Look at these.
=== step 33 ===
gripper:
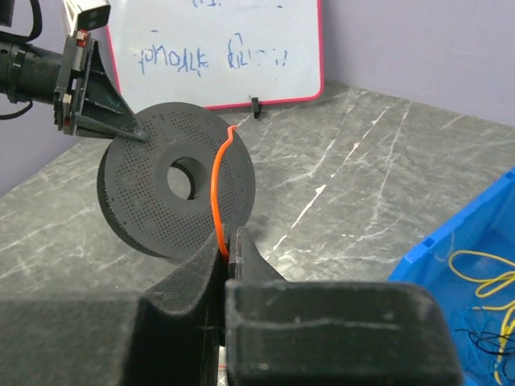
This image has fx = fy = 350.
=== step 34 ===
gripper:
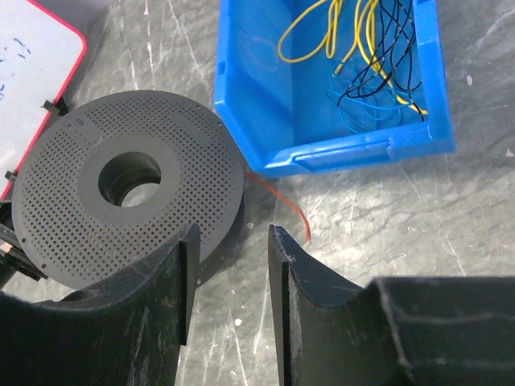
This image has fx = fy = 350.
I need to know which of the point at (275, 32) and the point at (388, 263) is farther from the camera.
the point at (275, 32)
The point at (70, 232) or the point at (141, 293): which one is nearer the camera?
the point at (141, 293)
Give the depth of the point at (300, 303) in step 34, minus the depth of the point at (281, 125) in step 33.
-60.7 cm
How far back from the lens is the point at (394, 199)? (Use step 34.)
about 28.9 cm
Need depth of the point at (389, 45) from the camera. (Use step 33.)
about 63.9 cm
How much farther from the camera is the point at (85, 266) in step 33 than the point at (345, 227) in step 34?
20.8 cm
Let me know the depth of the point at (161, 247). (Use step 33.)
about 40.4 cm
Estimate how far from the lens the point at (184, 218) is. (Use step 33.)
about 42.4 cm
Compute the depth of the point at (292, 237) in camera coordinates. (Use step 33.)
about 50.4 cm
